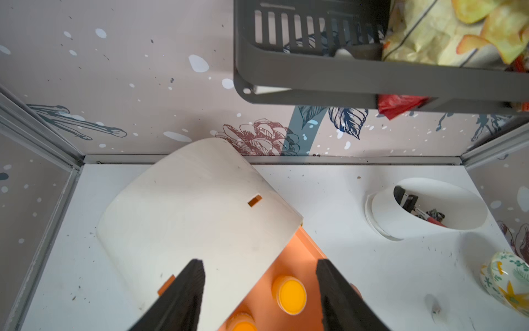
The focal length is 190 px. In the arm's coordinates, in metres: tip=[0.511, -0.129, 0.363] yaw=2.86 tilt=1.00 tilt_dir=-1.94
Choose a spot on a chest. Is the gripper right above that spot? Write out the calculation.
Chest: at (186, 206)
Going straight down, the gripper lands at: (247, 270)
Gap right in the picture ≈ -0.066 m
Gap up in the picture ≈ 0.056 m
Picture right, in the arm's axes = (cos(yaw), sin(yaw)) = (cos(2.86), sin(2.86)) = (-0.961, 0.278)
Picture up, in the arm's axes = (-sin(yaw), cos(yaw)) = (-0.278, -0.961)
Move = gap right · picture right + gap up · picture up = -0.066 · (-0.961, 0.278) + 0.056 · (-0.278, -0.961) = (0.048, -0.072) m
Target = tip + move = (0.511, -0.129) + (0.048, -0.072) = (0.559, -0.201) m
Length of the move = √(0.048² + (-0.072)²) = 0.087 m
Lined up (within 0.02 m)? 0.087 ≥ 0.02, so no
